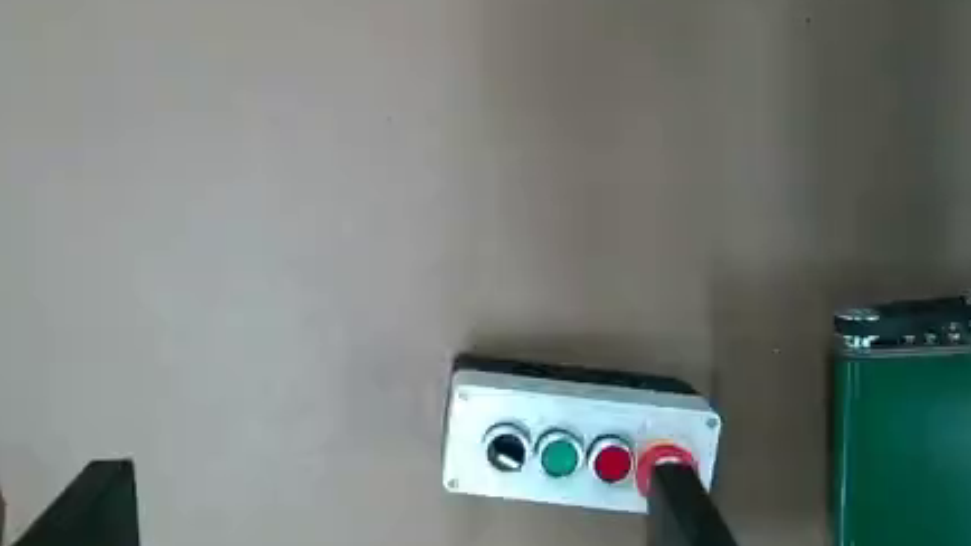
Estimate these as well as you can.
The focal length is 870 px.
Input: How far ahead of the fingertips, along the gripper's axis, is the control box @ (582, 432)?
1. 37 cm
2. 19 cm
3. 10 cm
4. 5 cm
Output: 1
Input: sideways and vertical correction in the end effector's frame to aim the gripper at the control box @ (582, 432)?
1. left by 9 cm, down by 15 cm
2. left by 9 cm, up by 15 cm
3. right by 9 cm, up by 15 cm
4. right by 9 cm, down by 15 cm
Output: 4
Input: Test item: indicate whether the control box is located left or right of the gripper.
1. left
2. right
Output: 2
